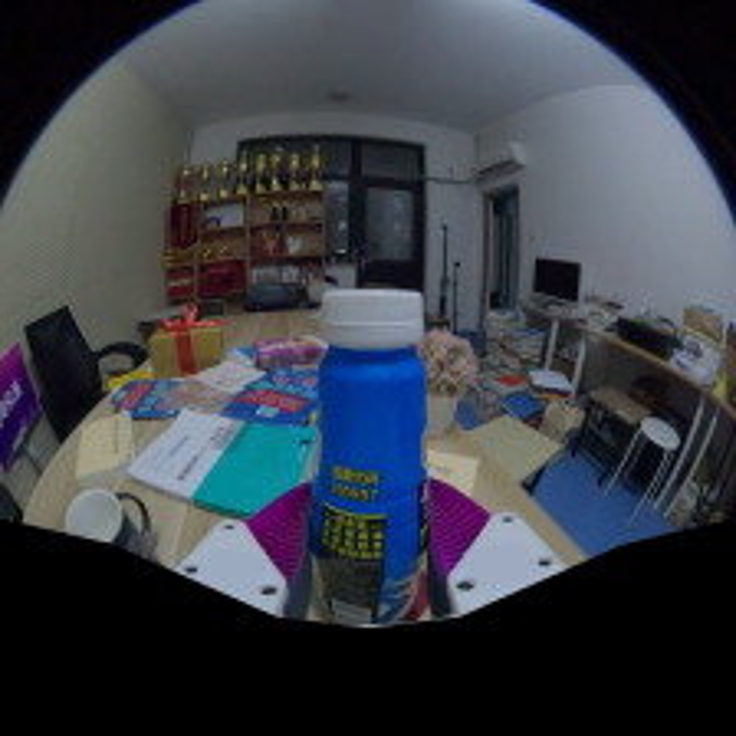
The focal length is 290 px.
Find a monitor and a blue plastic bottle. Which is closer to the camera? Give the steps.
Monitor: at (556, 280), depth ≈ 209.4 cm
Blue plastic bottle: at (369, 487), depth ≈ 9.3 cm
Comparison: 9.3 < 209.4
Answer: blue plastic bottle
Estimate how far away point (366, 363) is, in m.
0.091
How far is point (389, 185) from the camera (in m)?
3.037
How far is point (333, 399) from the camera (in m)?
0.093
